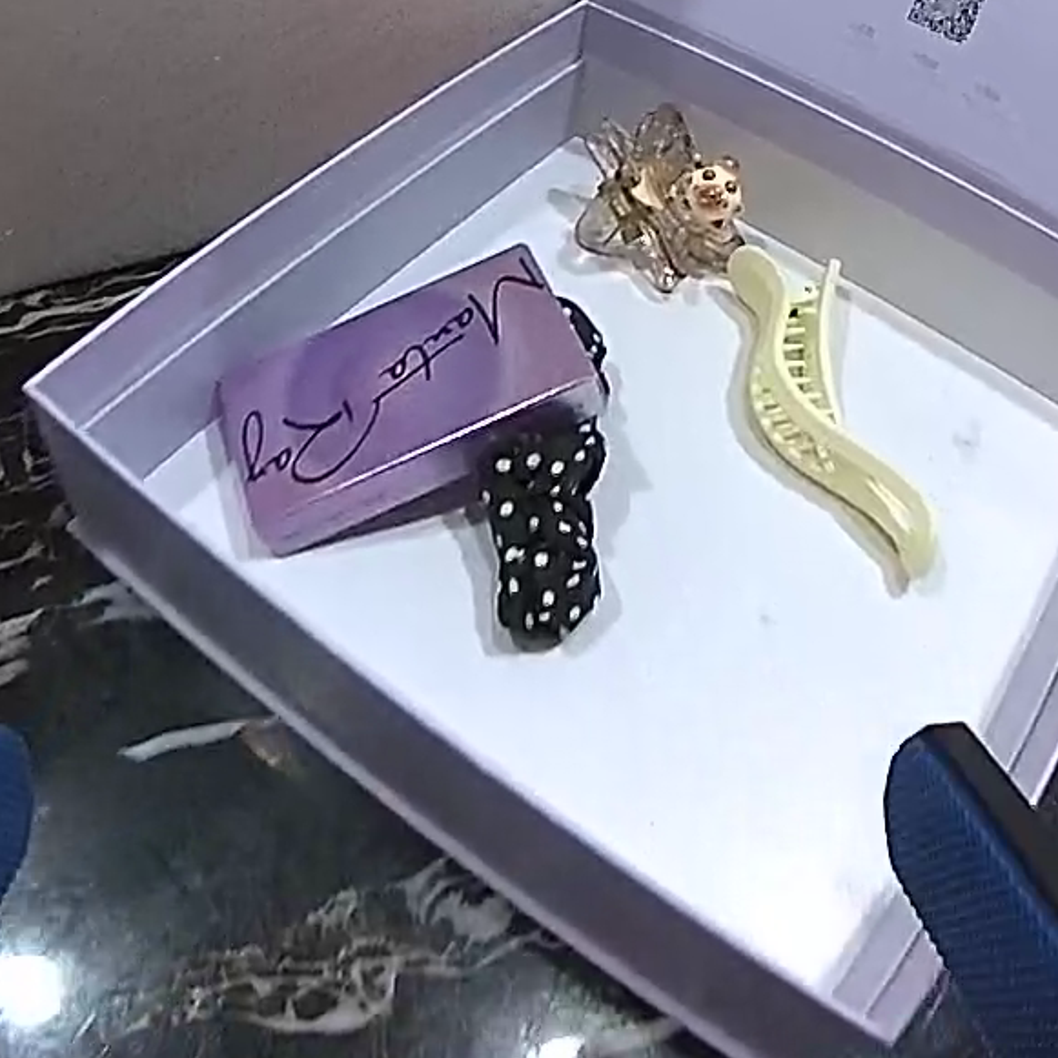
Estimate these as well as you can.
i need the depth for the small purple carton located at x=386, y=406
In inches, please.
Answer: Around 11 inches.
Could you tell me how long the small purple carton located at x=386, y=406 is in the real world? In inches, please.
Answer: It's 4 inches long.
